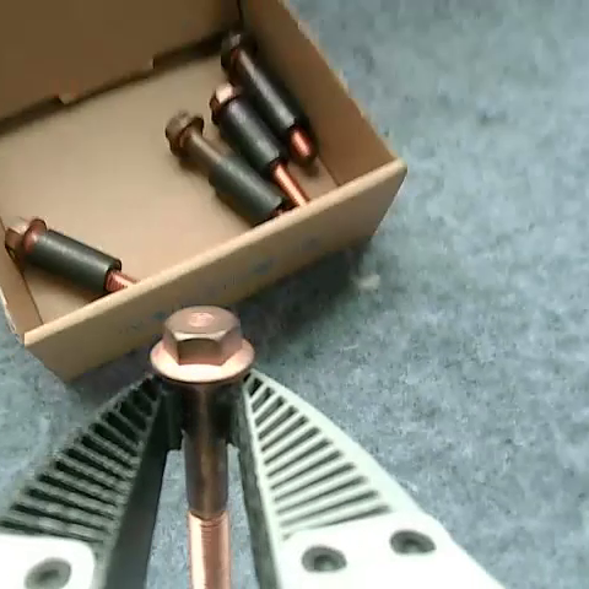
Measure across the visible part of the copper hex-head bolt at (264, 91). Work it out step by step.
True size ~ 7.4 cm
Edges: (226, 37), (312, 160)
Size in the image = sqrt((312 - 226)**2 + (160 - 37)**2) = 150 px
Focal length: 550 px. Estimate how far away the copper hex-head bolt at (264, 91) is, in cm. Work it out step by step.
Depth = focal length * true size / size in the image = 550 * 7.4 / 150 = 27.1 cm
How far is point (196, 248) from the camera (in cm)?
24.6
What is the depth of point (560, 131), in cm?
27.1
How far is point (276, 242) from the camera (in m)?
0.203
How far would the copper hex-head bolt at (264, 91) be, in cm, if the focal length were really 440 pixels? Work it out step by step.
Depth = focal length * true size / size in the image = 440 * 7.4 / 150 = 21.7 cm
